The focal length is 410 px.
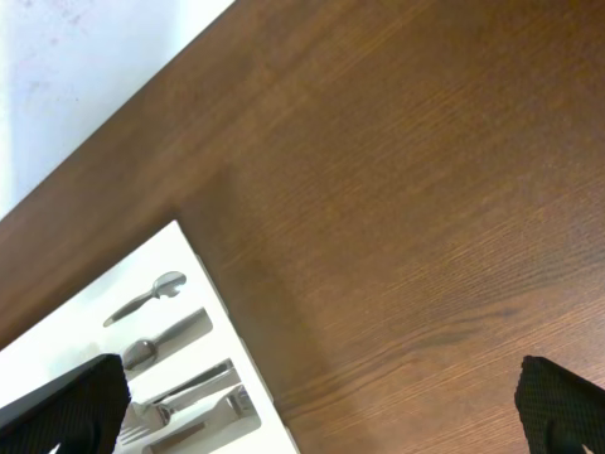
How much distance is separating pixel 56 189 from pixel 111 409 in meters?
0.547

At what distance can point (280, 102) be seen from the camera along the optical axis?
0.430m

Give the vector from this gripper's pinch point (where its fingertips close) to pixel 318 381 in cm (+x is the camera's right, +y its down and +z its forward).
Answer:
(1.3, 12.1, 31.7)

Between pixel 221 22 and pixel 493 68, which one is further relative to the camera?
pixel 221 22

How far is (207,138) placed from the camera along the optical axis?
18.24 inches

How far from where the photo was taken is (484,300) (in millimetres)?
355

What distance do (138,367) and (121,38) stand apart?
36.7cm

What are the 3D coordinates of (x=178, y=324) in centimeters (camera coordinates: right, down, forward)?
(-14.1, 11.1, 47.1)

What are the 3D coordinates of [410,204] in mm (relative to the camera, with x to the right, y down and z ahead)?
(101, -21, 380)

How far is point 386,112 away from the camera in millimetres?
389

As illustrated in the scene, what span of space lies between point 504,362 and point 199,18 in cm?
46.3

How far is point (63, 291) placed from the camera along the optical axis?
21.39 inches

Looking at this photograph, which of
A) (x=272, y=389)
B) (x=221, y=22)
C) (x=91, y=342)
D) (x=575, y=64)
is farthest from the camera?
(x=91, y=342)

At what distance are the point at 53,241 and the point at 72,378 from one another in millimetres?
551

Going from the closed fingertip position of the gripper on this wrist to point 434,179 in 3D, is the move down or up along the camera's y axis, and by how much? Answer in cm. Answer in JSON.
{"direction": "up", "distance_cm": 7.8}

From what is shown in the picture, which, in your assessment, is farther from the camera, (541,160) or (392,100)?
(392,100)

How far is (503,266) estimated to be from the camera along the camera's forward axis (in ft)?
1.147

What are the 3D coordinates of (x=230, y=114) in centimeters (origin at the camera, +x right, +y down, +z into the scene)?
(-7.9, -12.4, 45.3)

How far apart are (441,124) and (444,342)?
0.200 metres

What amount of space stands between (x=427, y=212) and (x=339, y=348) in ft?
0.519

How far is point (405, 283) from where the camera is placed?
1.250 feet

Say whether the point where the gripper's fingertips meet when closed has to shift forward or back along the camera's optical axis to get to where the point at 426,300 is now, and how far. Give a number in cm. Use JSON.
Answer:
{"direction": "forward", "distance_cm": 27.9}

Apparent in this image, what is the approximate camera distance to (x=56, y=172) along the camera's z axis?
0.551 m

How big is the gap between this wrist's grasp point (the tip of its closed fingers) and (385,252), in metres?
0.303

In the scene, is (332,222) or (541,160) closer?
(541,160)

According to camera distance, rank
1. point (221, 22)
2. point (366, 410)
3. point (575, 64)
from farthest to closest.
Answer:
point (221, 22) > point (366, 410) > point (575, 64)

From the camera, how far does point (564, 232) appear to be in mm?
333
